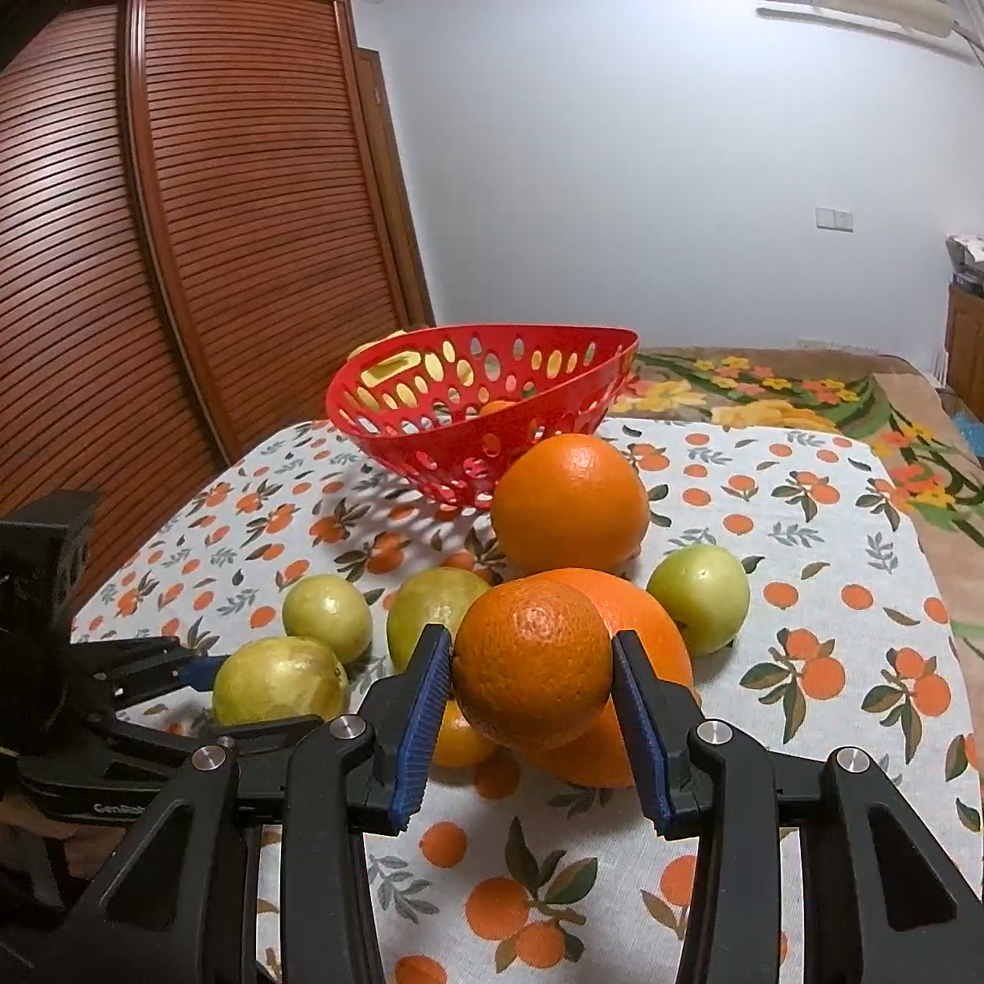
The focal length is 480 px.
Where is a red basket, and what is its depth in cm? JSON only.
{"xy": [406, 397], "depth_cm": 45.0}
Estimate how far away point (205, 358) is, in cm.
75.9
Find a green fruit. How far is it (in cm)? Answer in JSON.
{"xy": [698, 583], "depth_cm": 20.5}
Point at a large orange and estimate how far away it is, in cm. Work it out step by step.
Position in the image: (569, 502)
Endpoints: (492, 503), (647, 502)
Size in the image = sqrt((647 - 492)**2 + (503 - 502)**2) = 155 px
Real size ~ 8.3 cm
Depth = focal length * real size / size in the image = 480 * 8.3 / 155 = 25.7 cm
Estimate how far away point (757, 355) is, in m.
1.280
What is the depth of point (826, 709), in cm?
18.0
